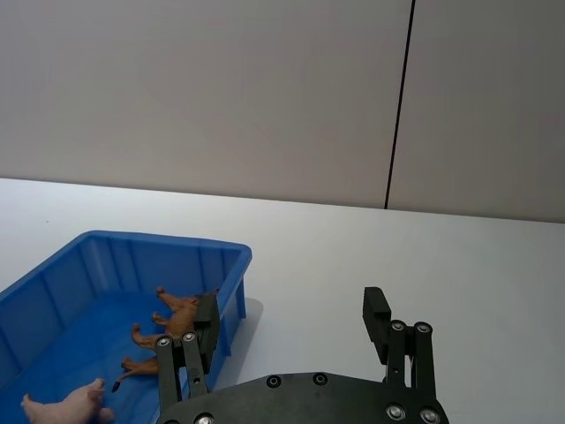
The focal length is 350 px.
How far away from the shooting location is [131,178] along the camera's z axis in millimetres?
633

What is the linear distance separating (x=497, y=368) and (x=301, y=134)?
0.38 m

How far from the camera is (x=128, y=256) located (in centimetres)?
35.1

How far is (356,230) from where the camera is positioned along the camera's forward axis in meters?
0.49

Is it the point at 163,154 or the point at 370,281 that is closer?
the point at 370,281

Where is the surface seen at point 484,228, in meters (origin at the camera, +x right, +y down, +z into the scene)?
(0.287, 0.023, 0.489)

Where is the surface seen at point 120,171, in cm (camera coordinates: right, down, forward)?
(-29.3, -7.4, 63.0)

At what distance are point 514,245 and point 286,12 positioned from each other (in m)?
0.43

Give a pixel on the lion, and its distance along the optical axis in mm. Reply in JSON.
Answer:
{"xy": [172, 328], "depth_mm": 295}

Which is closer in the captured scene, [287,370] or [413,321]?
[287,370]

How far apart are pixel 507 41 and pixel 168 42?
1.491 feet

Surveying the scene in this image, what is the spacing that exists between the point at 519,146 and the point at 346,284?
315mm

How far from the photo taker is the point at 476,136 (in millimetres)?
478

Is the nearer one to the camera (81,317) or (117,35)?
(81,317)

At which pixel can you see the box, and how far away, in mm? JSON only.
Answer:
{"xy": [133, 237], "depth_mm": 344}

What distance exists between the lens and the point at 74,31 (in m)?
0.53

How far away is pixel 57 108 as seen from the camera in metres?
0.59

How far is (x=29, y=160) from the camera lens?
2.156ft

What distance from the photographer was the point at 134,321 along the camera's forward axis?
1.101 ft
